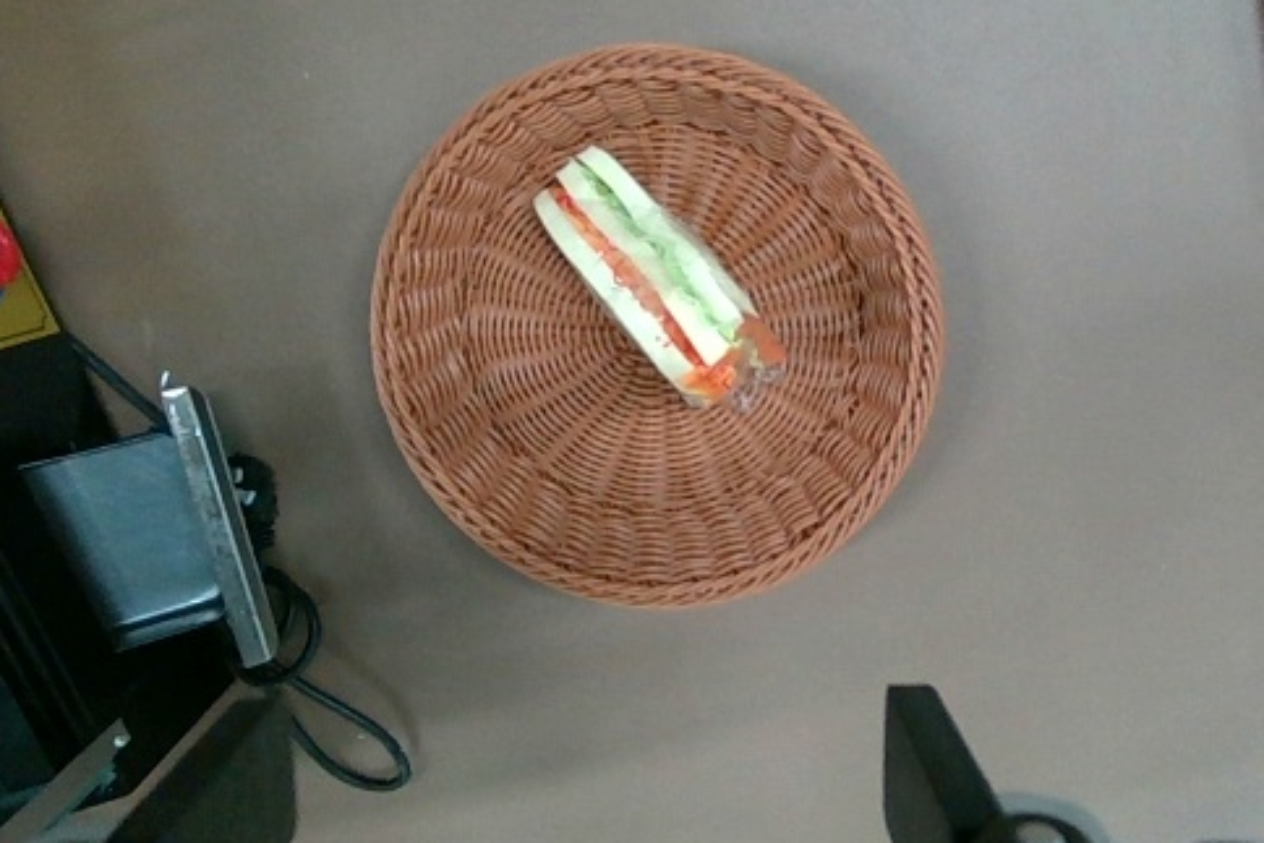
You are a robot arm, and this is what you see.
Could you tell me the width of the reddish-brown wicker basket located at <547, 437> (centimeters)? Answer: 28.9
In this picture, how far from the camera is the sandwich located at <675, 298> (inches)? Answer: 17.8
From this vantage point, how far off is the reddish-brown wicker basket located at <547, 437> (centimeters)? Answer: 57.3
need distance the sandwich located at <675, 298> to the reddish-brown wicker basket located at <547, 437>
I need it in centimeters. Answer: 16.0
